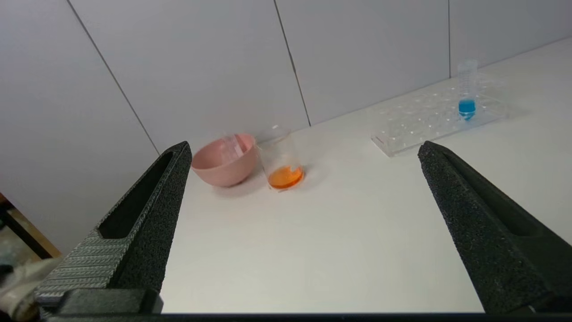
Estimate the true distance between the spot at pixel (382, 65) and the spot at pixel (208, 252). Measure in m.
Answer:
0.591 metres
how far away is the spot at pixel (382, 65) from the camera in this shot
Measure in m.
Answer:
0.720 metres
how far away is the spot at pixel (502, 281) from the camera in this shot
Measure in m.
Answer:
0.073 metres
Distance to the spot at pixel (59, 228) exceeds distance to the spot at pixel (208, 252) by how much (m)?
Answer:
0.352 metres
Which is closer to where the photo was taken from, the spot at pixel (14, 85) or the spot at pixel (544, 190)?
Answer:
the spot at pixel (544, 190)
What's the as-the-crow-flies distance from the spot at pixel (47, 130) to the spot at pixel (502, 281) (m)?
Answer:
0.879 metres
